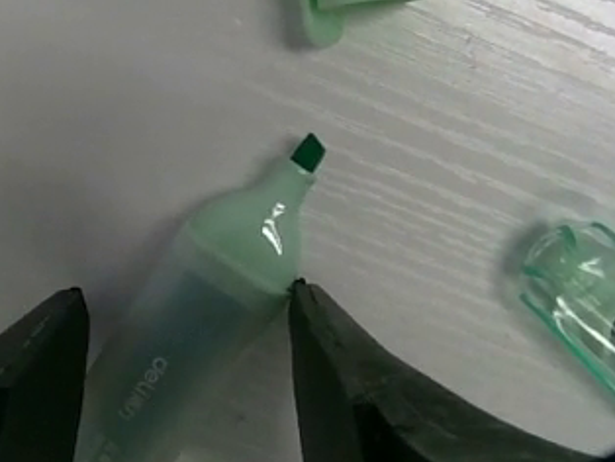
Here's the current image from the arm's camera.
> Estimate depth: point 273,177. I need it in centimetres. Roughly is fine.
15 cm
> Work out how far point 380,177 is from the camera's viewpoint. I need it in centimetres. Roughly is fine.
15 cm
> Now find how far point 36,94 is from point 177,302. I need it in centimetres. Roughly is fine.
5 cm
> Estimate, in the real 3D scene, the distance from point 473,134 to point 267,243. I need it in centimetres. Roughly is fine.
4 cm
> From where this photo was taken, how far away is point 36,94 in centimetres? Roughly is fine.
14 cm
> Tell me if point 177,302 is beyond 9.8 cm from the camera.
Yes
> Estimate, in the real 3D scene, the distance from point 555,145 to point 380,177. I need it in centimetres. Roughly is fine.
3 cm
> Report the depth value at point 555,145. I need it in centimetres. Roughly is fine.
15 cm
